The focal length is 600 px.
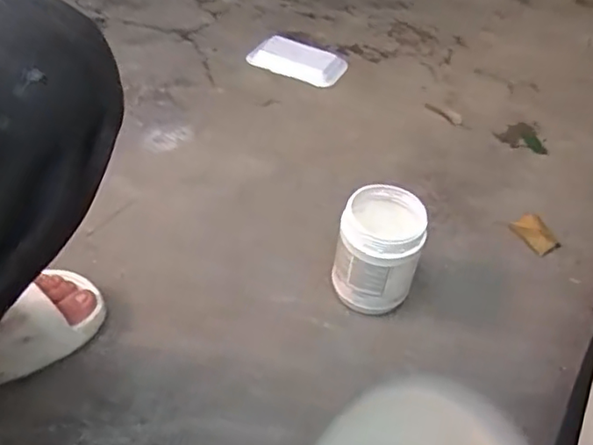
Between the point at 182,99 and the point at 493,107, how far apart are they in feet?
1.805

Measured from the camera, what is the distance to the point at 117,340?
26.92 inches

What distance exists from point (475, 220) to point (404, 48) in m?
0.483

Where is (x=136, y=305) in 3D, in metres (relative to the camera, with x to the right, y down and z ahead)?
(-0.188, 0.097, 0.720)

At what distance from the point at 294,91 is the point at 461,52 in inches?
15.94

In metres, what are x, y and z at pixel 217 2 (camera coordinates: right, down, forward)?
(-0.150, -0.418, 1.149)

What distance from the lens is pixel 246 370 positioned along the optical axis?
2.208 feet

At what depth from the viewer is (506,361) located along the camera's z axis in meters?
0.689

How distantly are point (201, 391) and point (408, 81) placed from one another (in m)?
0.698

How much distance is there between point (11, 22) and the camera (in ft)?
1.052

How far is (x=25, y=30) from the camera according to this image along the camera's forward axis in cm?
32.4

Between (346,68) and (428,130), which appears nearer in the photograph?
(428,130)

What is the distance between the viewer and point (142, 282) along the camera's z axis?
2.444 ft

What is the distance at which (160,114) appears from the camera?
37.18 inches

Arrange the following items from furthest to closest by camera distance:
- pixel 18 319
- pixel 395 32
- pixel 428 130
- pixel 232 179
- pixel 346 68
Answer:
pixel 395 32 → pixel 346 68 → pixel 428 130 → pixel 232 179 → pixel 18 319

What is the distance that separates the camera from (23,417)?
619 mm

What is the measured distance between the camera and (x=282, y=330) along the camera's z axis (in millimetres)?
711

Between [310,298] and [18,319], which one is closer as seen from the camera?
[18,319]

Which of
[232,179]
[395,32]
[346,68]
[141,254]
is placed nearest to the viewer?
[141,254]

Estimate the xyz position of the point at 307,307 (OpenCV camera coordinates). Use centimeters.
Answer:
(1.4, 10.4, 73.4)

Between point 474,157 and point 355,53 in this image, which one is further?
point 355,53

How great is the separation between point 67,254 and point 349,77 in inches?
23.44

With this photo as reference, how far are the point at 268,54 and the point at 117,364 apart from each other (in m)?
0.615
